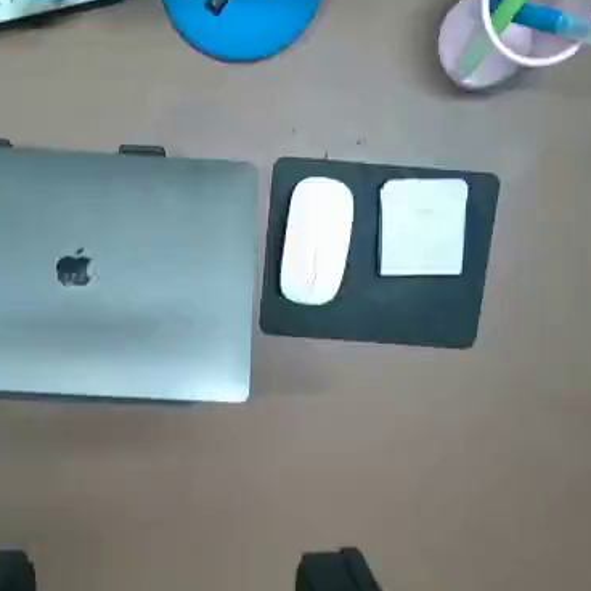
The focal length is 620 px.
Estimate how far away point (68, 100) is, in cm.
55.3
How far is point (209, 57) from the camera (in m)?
0.545
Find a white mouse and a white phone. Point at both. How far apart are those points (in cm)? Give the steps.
White mouse: pixel (315, 244), depth ≈ 55.4 cm
White phone: pixel (423, 225), depth ≈ 55.9 cm
Offset across the image ≈ 10.0 cm
Depth offset = 55.9 - 55.4 = 0.5 cm
Distance = sqrt(offset across the image^2 + depth offset^2) = sqrt(10.0^2 + 0.5^2) = 10.0 cm
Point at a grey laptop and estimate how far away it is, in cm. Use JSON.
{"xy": [71, 273], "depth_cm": 52.0}
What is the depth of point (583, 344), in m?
0.596
